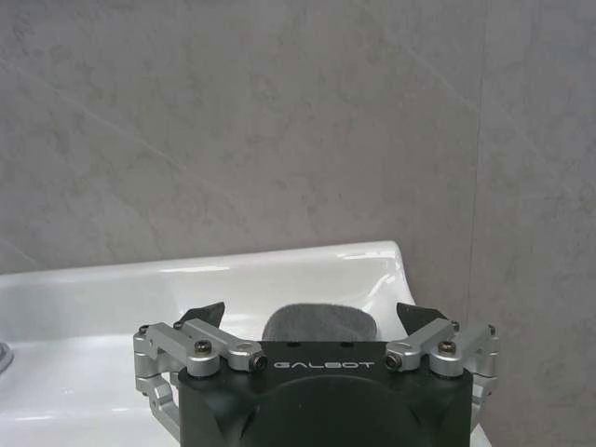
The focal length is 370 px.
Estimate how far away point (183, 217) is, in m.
0.341
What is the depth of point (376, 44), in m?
0.289
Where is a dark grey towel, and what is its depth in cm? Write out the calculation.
Pixel: (318, 322)
Endpoints: (266, 322), (375, 322)
Apparent size = 375 - 266 = 109 px
Physical size ≈ 8.5 cm
Distance from the camera = focal length * physical size / apparent size = 370 * 8.5 / 109 = 28.9 cm
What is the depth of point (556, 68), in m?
0.293
